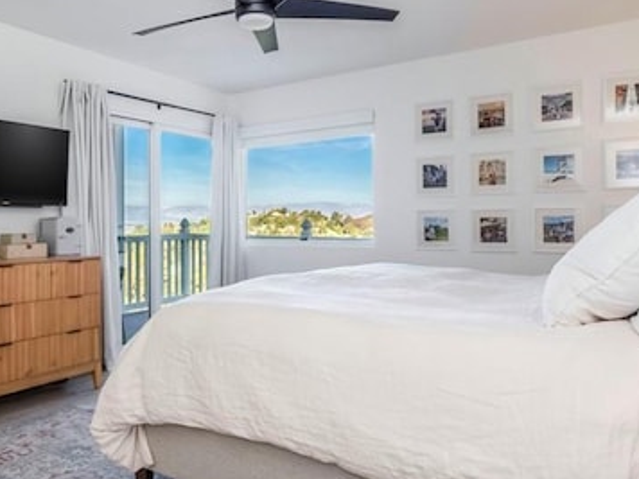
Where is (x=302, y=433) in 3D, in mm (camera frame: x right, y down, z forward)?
(-64, 610, 1707)

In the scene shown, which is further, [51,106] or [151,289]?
[151,289]

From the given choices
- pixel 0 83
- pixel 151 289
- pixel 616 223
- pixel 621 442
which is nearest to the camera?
pixel 621 442

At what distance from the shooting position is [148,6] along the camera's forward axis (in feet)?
10.3

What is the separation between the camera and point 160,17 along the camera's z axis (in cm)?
332

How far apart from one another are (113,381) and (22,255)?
5.37 ft

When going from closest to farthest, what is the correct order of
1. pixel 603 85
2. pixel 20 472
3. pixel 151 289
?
pixel 20 472, pixel 603 85, pixel 151 289

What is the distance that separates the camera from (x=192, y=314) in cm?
202

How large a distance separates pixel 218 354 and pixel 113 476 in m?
0.91

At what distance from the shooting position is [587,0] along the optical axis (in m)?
3.43

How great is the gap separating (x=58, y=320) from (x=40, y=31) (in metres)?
2.03

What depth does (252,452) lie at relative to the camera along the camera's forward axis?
1.89 meters

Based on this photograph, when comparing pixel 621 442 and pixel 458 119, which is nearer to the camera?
pixel 621 442

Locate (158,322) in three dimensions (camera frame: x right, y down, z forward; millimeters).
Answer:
(-654, 331, 2077)

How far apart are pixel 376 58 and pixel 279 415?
345 cm

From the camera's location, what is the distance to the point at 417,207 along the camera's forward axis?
15.2ft

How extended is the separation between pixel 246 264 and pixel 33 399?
2547 millimetres

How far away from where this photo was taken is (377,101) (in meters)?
4.74

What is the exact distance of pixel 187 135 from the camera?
5.01m

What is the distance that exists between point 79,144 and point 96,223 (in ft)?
2.00

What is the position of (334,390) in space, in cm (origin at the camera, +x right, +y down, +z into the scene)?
(4, 46, 167)

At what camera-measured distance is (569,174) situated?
408cm
